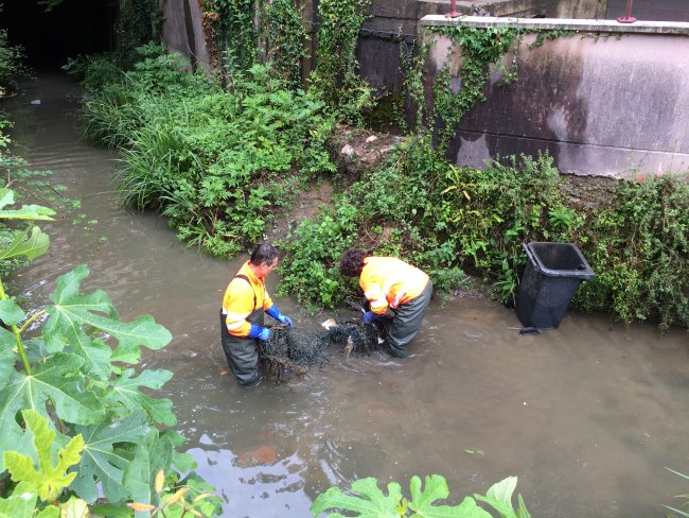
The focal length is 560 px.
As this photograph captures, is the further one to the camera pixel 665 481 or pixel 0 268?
pixel 0 268

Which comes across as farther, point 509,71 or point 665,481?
point 509,71

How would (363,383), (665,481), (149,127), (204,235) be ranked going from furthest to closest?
1. (149,127)
2. (204,235)
3. (363,383)
4. (665,481)

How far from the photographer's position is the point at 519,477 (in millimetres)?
4195

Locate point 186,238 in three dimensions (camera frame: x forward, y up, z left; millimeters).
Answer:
(7383, 274, 2100)

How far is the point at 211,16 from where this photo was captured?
9.88 m

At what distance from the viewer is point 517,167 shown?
628 cm

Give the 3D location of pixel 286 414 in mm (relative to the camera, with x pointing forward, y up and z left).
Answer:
(4801, -1338, 498)

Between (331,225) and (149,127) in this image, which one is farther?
(149,127)

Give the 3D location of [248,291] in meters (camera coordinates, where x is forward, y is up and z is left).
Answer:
(4.57, -0.27, 0.79)

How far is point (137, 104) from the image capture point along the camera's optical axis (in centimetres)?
978

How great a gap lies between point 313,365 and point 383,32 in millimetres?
4530

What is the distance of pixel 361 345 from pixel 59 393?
394 centimetres

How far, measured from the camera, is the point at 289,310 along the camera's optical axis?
6.13 meters

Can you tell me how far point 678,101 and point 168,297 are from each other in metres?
5.70

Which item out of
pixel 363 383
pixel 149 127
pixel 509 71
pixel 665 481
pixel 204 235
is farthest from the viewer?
pixel 149 127

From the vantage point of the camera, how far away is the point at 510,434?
4.56 metres

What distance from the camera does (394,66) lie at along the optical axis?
7.33 m

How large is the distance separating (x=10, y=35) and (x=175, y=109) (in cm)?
1541

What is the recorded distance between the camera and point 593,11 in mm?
9625

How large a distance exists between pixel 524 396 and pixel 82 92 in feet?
42.5

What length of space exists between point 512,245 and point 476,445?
8.17 ft

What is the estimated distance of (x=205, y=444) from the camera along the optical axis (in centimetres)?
446
